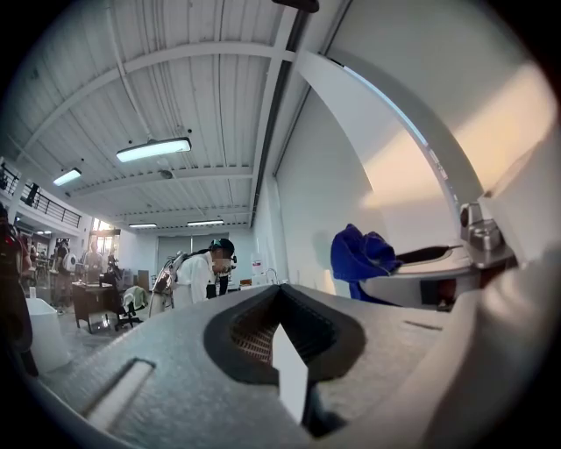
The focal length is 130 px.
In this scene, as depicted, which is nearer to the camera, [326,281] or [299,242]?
[326,281]

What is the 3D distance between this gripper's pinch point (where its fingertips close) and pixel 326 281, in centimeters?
98.2

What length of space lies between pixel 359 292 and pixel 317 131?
46.65 inches

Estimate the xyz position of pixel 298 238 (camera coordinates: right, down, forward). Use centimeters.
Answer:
(19.9, 17.5, 141.4)

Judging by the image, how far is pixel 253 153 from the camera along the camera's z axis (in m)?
2.018

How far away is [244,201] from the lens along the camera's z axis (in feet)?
11.322

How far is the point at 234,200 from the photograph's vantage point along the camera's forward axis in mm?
3299

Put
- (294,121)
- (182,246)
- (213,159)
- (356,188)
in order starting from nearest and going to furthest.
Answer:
(356,188)
(294,121)
(213,159)
(182,246)

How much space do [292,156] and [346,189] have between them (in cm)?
98.2

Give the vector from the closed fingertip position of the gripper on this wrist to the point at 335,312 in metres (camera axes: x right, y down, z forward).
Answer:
(0.023, -0.003, -0.048)

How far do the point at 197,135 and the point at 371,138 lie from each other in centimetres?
199.2

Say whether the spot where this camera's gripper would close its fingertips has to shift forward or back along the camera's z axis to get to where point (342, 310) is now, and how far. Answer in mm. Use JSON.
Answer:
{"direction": "back", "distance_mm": 47}

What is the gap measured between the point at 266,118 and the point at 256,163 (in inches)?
30.61

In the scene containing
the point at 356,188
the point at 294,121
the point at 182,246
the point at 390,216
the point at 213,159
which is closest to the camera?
the point at 390,216

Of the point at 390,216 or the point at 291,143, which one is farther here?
the point at 291,143

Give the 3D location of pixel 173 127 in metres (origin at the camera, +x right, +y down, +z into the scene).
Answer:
(-1.353, -1.198, 1.182)

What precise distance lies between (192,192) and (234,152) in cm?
145.4

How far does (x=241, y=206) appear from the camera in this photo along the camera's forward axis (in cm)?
365.8

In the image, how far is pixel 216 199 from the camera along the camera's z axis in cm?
307.9

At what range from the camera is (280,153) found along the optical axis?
5.729 ft

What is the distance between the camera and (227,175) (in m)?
2.143

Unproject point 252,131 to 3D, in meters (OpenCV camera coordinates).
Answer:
(-0.387, -1.259, 1.599)

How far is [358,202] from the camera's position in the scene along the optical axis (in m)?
0.651

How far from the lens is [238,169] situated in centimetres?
221.6

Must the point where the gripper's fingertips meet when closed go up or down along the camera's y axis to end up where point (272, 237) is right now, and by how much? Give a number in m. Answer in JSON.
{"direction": "down", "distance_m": 0.167}

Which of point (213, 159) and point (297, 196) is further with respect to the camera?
point (213, 159)

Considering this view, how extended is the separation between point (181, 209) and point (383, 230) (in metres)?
4.022
